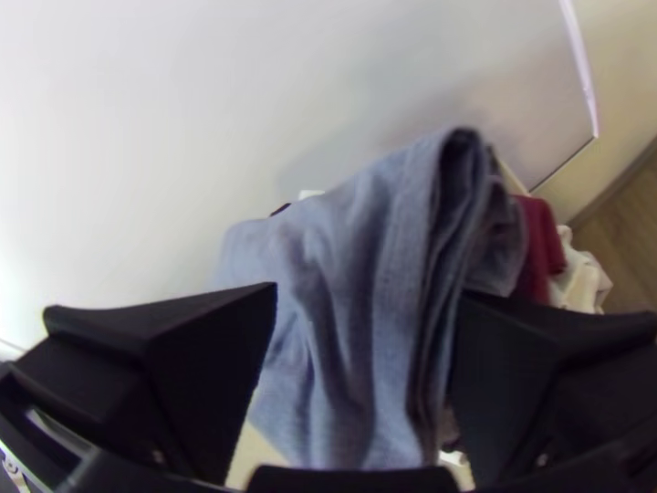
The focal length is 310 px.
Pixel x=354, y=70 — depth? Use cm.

34.6cm

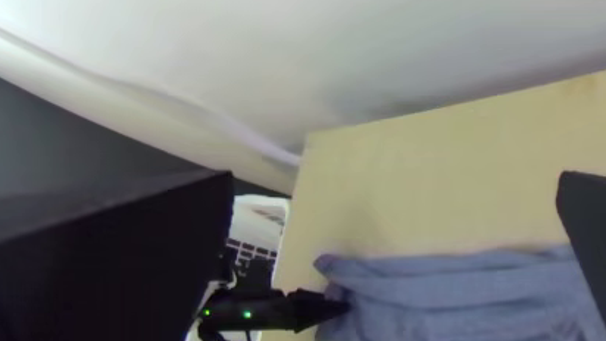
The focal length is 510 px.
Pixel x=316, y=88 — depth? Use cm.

87.6cm

